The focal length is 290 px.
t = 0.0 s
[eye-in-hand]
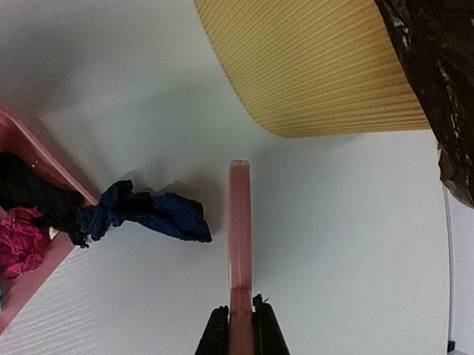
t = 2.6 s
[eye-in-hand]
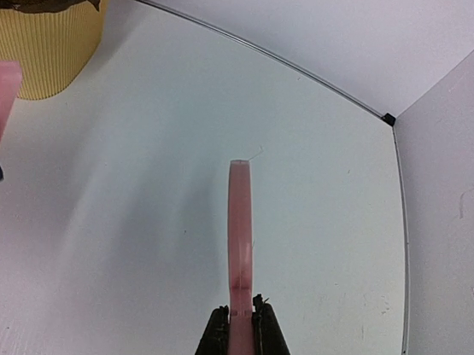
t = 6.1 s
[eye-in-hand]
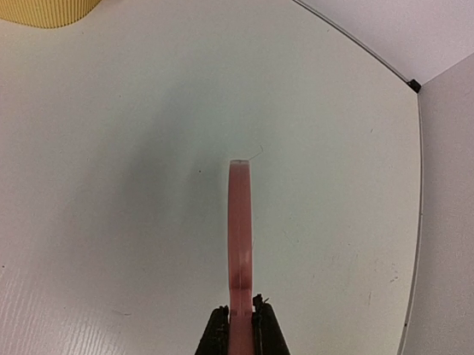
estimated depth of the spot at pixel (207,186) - 30.8 cm
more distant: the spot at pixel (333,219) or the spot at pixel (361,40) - the spot at pixel (361,40)
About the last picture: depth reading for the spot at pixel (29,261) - 21.8 cm
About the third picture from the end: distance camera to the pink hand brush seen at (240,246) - 11.3 cm
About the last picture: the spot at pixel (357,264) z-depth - 35.3 cm
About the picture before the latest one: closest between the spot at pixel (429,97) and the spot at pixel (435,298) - the spot at pixel (435,298)
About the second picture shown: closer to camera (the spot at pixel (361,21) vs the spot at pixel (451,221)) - the spot at pixel (451,221)
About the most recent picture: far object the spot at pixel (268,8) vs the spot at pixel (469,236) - the spot at pixel (268,8)
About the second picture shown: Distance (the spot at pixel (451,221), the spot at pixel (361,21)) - 40.2 cm
